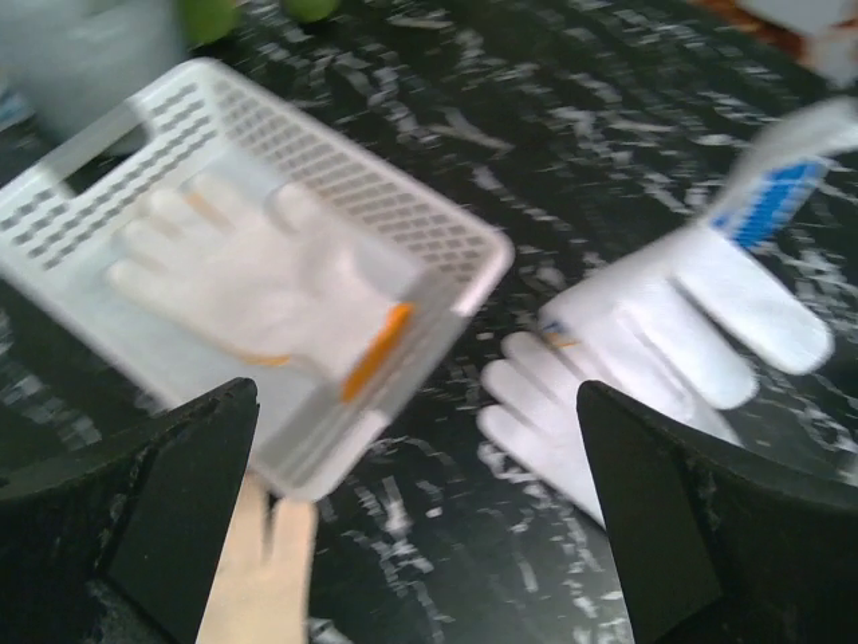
Question: Is the tool tip left of the white glove at <275, 294>?
Answer: No.

Question: If the gripper were to line up with the white perforated storage basket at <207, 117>, would it shift left or right?
Answer: Left.

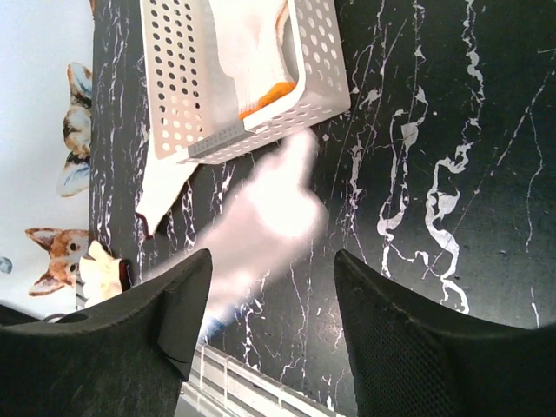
Question: Is the tool tip left of the white perforated storage basket at <197, 126>?
Answer: No.

